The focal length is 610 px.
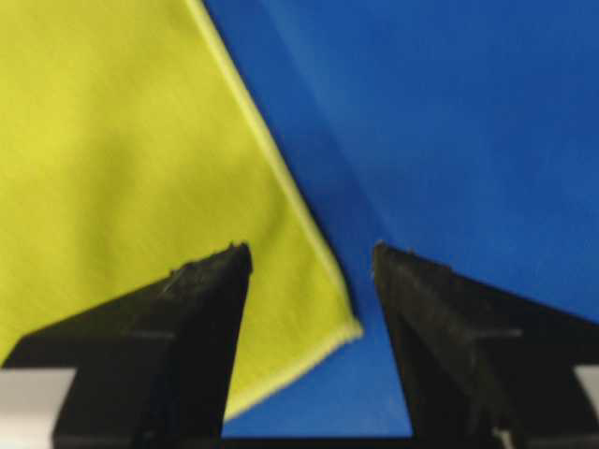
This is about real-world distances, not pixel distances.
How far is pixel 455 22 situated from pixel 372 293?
0.427ft

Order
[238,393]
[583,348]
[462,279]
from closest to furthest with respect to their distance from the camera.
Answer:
[583,348]
[462,279]
[238,393]

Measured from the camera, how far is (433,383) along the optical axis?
121 mm

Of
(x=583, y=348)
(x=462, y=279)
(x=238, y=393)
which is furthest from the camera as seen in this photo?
(x=238, y=393)

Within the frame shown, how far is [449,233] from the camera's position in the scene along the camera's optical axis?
26.2 cm

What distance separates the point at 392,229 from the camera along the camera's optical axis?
0.26 metres

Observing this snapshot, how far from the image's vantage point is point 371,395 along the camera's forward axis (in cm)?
25.1

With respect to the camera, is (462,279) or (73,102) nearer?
(462,279)

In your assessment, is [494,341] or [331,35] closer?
[494,341]

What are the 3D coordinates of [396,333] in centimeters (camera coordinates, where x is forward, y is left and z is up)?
(13.3, -2.2, -2.2)

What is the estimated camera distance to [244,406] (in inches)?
9.49

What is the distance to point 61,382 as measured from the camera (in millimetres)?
77

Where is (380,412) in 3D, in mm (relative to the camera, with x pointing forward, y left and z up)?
(250, -35, -73)

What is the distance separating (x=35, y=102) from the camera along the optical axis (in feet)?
0.86

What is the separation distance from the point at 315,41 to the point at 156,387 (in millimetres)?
226

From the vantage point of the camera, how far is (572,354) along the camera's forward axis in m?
0.08

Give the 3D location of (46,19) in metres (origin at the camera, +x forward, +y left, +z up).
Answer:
(0.262, 0.108, 0.093)

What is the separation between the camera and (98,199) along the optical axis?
25.5 cm

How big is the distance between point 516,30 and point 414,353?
0.21 metres

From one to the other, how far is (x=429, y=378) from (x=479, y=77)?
190 millimetres

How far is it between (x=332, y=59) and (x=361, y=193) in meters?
0.06

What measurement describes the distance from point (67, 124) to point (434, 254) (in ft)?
0.55

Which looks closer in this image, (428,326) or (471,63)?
(428,326)
